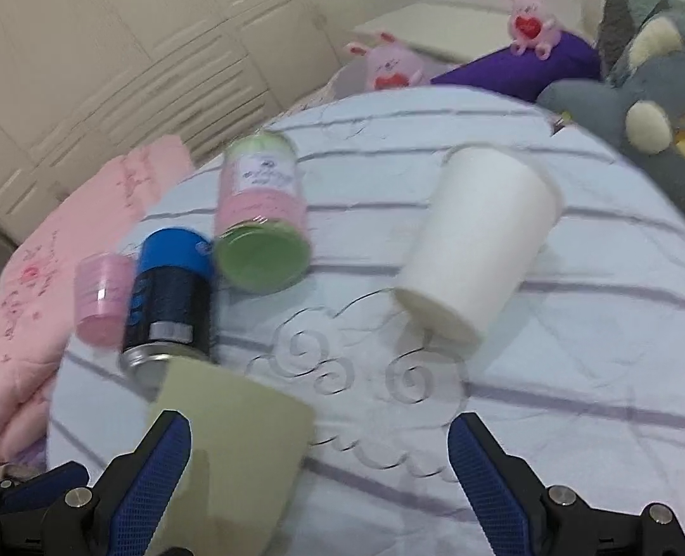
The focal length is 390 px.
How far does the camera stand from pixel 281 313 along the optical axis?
25.8 centimetres

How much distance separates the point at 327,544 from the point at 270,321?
14.8cm

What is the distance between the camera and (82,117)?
1469 mm

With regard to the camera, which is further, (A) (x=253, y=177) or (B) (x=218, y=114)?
(B) (x=218, y=114)

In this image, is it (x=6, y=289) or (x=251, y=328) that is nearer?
(x=251, y=328)

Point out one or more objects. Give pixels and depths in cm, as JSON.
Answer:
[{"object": "green cup", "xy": [230, 465], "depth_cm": 13.9}, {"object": "white paper cup", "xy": [477, 243], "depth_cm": 16.9}]

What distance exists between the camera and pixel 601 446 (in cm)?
13.6

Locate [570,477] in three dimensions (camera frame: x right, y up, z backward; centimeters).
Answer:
(10.2, -8.4, -13.4)

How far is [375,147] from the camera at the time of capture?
13.29 inches

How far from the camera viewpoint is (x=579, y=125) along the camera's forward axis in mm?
577

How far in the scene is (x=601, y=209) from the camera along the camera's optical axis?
0.212m

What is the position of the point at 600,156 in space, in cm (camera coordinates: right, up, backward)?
(19.8, 9.7, -24.2)

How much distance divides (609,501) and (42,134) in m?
2.191

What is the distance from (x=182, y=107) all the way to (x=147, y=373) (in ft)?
6.062

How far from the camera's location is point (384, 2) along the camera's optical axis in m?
1.716

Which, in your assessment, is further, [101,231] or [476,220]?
[101,231]

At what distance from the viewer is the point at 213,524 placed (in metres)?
0.129

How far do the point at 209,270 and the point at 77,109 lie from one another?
1833 millimetres
